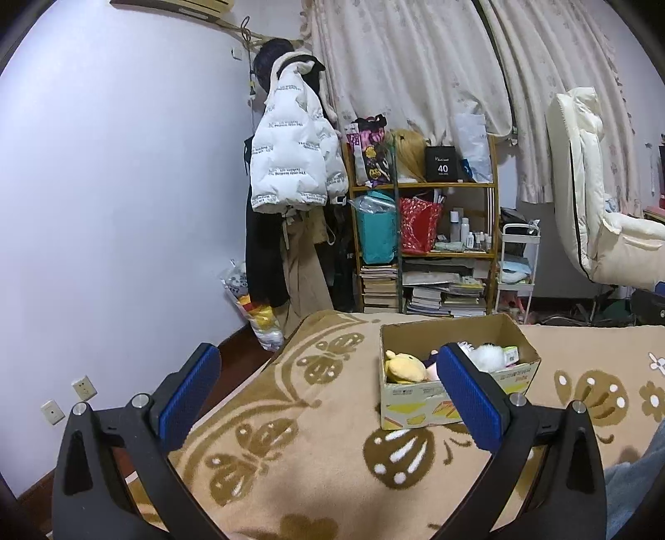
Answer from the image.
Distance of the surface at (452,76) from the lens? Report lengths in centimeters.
87.4 cm.
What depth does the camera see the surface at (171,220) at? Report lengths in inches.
37.3 in.
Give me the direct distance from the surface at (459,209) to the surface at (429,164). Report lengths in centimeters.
27.7 cm.
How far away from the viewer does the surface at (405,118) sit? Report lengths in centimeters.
111.4 cm.
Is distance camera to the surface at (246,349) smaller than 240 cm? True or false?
True.
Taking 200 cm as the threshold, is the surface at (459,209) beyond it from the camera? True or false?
False.
